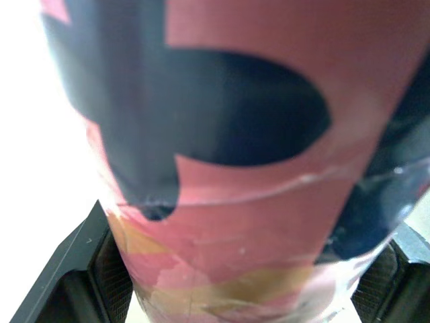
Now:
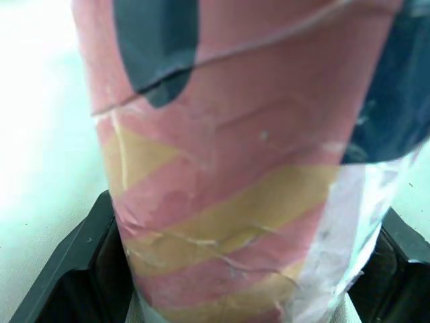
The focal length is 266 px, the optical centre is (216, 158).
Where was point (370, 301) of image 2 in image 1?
on the gripper
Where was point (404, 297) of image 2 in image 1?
on the gripper
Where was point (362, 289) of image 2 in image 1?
on the gripper
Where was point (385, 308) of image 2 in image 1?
on the gripper
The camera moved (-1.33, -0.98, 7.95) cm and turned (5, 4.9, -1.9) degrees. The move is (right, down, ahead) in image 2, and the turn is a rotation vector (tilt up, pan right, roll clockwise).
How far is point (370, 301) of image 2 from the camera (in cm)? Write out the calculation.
Same point in image 1: it moves with the camera, so can't triangulate
Depth by eye ≈ 6.7 cm
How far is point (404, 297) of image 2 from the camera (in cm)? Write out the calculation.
Same point in image 1: it moves with the camera, so can't triangulate
Depth by eye ≈ 6.1 cm
